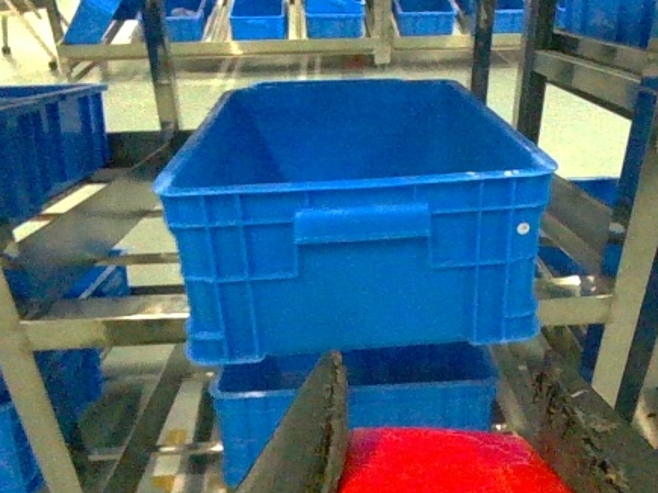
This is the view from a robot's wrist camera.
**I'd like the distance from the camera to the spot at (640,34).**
34.1 inches

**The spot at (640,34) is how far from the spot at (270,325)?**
28.8 inches

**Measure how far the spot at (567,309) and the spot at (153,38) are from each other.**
36.2 inches

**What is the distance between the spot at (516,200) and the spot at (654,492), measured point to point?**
17.5 inches

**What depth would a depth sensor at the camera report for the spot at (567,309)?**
25.2 inches

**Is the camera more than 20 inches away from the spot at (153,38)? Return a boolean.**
True

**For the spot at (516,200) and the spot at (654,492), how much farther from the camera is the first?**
16.6 inches

